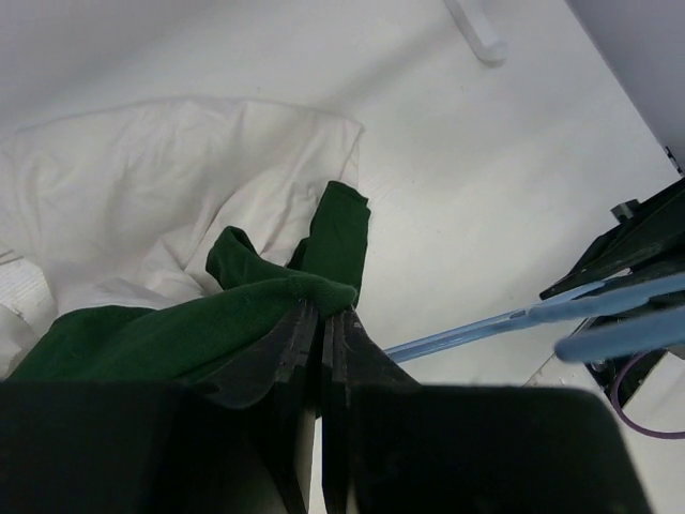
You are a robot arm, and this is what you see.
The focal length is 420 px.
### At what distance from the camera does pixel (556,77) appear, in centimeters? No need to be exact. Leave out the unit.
59

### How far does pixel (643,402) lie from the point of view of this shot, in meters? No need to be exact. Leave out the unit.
0.57

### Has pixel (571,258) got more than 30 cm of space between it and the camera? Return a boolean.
true

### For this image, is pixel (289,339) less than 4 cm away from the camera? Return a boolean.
false

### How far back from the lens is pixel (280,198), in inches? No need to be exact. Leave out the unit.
18

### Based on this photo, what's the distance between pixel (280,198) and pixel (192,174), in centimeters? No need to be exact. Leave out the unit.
10

